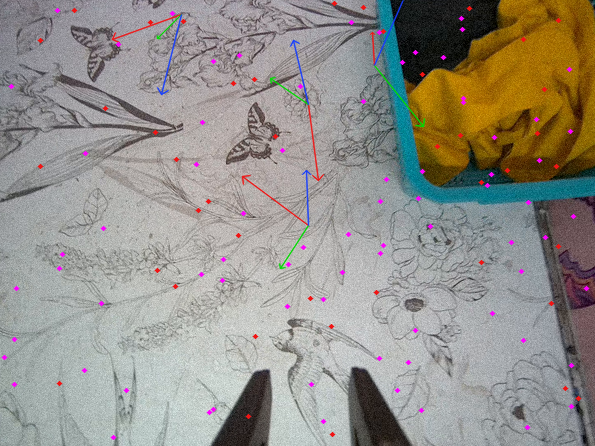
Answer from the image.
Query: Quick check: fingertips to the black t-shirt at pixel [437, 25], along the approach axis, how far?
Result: Estimated 12.0 inches.
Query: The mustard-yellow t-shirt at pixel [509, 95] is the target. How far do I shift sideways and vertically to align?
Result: About 7.3 inches to the right and 3.0 inches up.
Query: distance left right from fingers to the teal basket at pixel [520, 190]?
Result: Around 7.4 inches to the right.
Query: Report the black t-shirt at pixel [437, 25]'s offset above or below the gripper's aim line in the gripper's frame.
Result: Estimate: 5.5 inches up.
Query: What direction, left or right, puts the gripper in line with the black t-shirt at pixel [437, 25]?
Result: Pretty sure it's right.
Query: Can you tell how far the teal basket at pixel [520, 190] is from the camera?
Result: Approximately 9.8 inches.
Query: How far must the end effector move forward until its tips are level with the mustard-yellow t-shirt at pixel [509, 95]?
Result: The mustard-yellow t-shirt at pixel [509, 95]: 8.8 inches.
